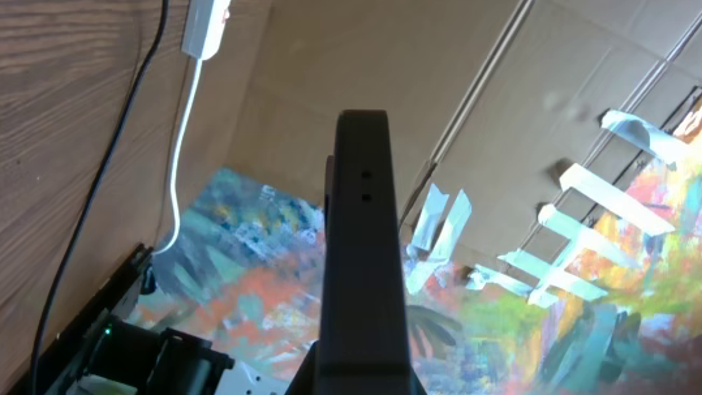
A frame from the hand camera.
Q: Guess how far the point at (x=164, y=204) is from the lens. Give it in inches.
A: It's 25.0 inches away.
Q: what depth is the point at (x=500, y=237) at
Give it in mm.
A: Close to 1037 millimeters.
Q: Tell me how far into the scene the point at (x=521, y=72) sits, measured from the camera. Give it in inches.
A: 33.3 inches, roughly.
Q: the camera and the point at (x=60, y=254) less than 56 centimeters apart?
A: Yes.
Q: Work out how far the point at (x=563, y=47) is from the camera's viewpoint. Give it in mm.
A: The camera is 818 millimeters from the point at (x=563, y=47).
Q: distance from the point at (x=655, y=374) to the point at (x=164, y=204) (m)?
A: Somewhere around 1.443 meters.
